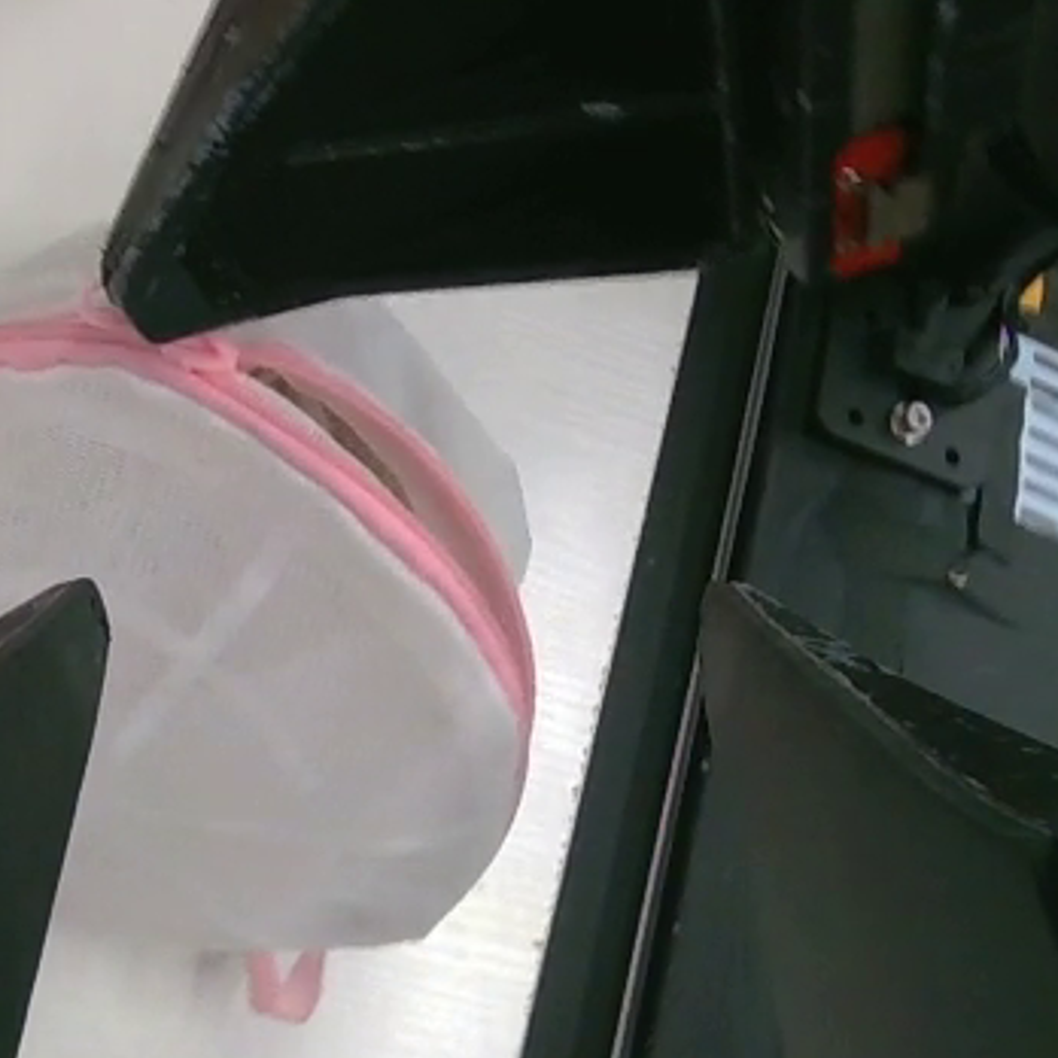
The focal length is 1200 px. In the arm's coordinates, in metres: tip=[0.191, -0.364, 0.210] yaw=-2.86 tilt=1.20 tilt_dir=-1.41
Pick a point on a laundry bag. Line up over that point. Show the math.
Laundry bag: at (293, 515)
Spot straight below the gripper: (315, 660)
Error right in the picture ≈ -0.008 m
Error up in the picture ≈ 0.019 m
Picture right, in the arm's axes = (cos(yaw), sin(yaw)) = (cos(-2.86), sin(-2.86)) = (-0.961, -0.278)
Picture up, in the arm's axes = (-sin(yaw), cos(yaw)) = (0.278, -0.961)
Move = error right * picture right + error up * picture up = -0.008 * (-0.961, -0.278) + 0.019 * (0.278, -0.961) = (0.013, -0.016) m
Goal = tip + move = (0.191, -0.364) + (0.013, -0.016) = (0.204, -0.380) m
Distance to move = sqrt(0.013^2 + (-0.016)^2) = 0.021 m
Lined up before the move (within 0.02 m)? 0.021 >= 0.02, so no
